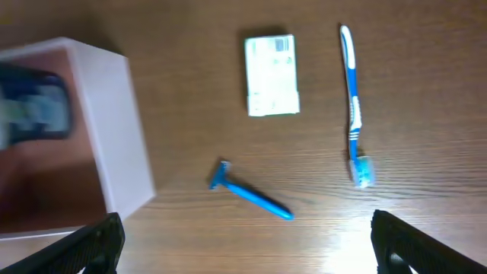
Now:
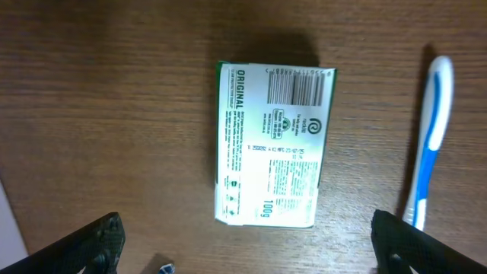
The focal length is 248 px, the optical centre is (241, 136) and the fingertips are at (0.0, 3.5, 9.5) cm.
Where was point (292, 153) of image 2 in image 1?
[281, 74]
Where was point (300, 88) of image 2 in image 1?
[279, 45]
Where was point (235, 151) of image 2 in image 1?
[255, 77]
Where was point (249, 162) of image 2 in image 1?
[262, 81]
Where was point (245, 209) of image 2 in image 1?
[263, 106]
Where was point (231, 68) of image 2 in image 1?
[250, 42]
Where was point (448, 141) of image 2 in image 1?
[361, 68]
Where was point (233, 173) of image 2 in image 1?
[256, 88]
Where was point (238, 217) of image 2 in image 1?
[260, 111]
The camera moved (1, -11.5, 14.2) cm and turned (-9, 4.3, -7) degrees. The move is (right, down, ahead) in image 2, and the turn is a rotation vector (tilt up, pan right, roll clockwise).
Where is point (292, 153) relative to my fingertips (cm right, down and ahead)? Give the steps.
Match in image 1: (281, 74)
Lens distortion: small
Corrected for the turn = (281, 74) rotated by (9, -4.3, 7) degrees = (274, 36)
Parallax in y = 36 - 153 = -117 px
Pixels from centre = 36 - 136 = -100 px
Depth = (focal length * move down - pixels from centre * move ahead) / parallax = (248 * (-11.5) - (-100) * 14.2) / (-117) = (-2852 - (-1420)) / (-117) = -1432 / (-117) = 12.2 cm
Right of the camera = (x - centre x) * depth / focal length = (292 - 241) * 12.2 / 248 = 2.5 cm
Down from the camera = (y - centre y) * depth / focal length = (153 - 136) * 12.2 / 248 = 0.8 cm
From the fingertips = (right, down, depth) - fingertips = (2.5, 0.8, 12.2) - (0.0, 3.5, 9.5) = (2.5, -2.7, 2.7) cm
Would the fingertips close on that exact spot? no
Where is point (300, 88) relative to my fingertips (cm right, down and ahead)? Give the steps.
Match in image 1: (279, 45)
Lens distortion: small
Corrected for the turn = (279, 45) rotated by (9, -4.3, 7) degrees = (276, 4)
Parallax in y = 4 - 88 = -84 px
Pixels from centre = 4 - 136 = -132 px
Depth = (focal length * move down - pixels from centre * move ahead) / parallax = (248 * (-11.5) - (-132) * 14.2) / (-84) = (-2852 - (-1874.4)) / (-84) = -977.6 / (-84) = 11.6 cm
Right of the camera = (x - centre x) * depth / focal length = (300 - 241) * 11.6 / 248 = 2.8 cm
Down from the camera = (y - centre y) * depth / focal length = (88 - 136) * 11.6 / 248 = -2.2 cm
From the fingertips = (right, down, depth) - fingertips = (2.8, -2.2, 11.6) - (0.0, 3.5, 9.5) = (2.8, -5.7, 2.1) cm
Would the fingertips close on that exact spot? no
